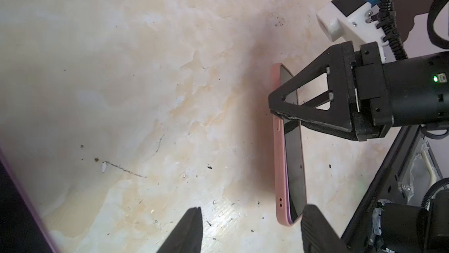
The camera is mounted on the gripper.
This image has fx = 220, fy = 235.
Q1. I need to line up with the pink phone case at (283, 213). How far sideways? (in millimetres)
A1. Right 31 millimetres.

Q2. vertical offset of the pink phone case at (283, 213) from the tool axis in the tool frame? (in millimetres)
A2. Down 90 millimetres.

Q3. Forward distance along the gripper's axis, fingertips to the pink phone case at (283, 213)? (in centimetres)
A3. 7 centimetres.

